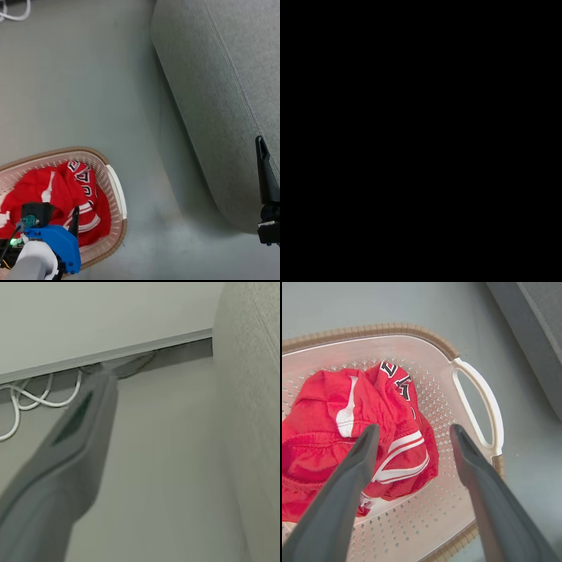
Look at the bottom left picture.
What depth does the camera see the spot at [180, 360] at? 34.3 inches
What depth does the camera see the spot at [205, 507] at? 24.4 inches
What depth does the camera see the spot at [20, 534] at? 2.8 inches
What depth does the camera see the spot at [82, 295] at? 28.8 inches
